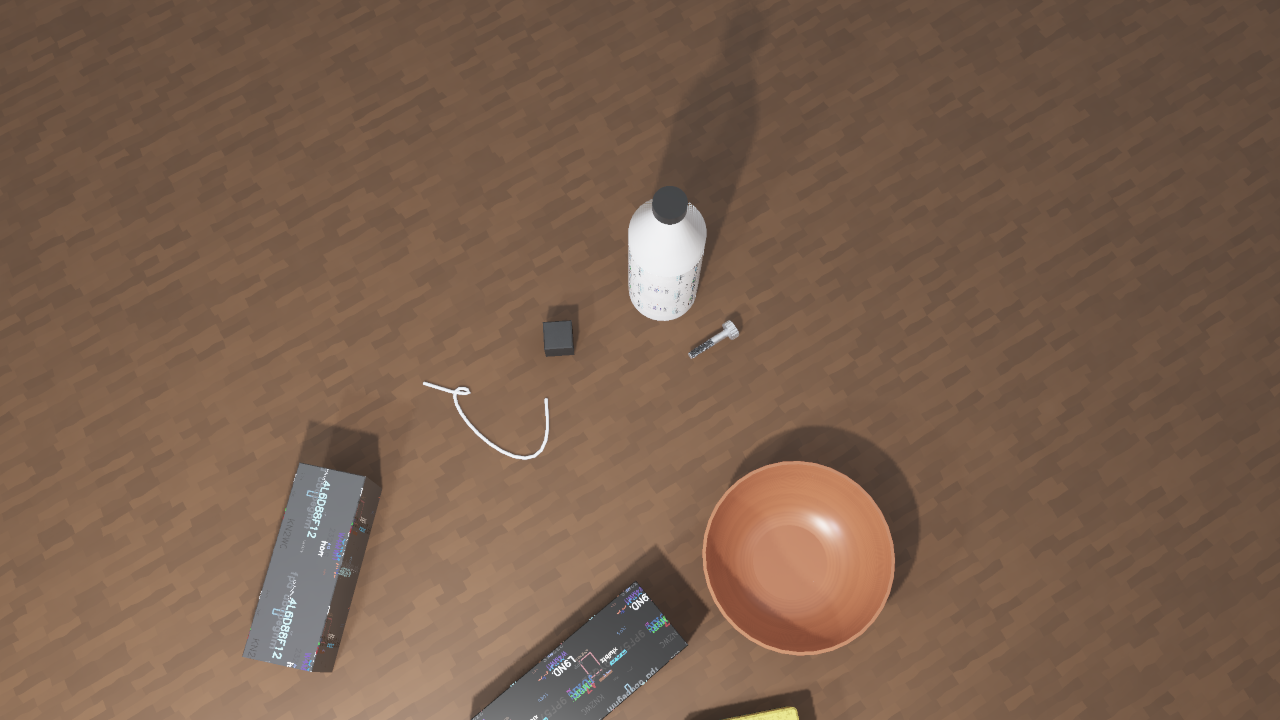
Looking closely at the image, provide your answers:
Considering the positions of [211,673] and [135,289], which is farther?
[135,289]

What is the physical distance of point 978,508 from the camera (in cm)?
109.7

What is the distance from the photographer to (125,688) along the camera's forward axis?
1045 millimetres

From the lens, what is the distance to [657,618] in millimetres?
1000

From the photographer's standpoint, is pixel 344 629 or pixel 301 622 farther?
pixel 344 629

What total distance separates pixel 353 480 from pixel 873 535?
48.1 centimetres

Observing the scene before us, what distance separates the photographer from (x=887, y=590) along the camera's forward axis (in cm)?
101.5

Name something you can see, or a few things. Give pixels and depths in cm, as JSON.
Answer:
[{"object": "box", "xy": [313, 569], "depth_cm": 100.5}, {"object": "bottle", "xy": [665, 254], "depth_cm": 98.8}]

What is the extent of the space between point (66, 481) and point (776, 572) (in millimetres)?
693

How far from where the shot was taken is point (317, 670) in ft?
3.277

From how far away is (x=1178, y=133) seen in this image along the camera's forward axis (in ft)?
3.964

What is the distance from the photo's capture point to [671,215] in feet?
3.095

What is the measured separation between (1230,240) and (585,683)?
0.800m

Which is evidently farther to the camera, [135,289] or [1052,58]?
[1052,58]

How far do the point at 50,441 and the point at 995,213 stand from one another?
981mm

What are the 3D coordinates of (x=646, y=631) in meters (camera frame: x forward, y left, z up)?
(0.997, -0.006, -0.240)

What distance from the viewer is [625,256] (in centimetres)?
116.5

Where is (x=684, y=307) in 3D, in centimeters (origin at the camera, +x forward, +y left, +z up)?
(112.7, -4.4, 5.2)
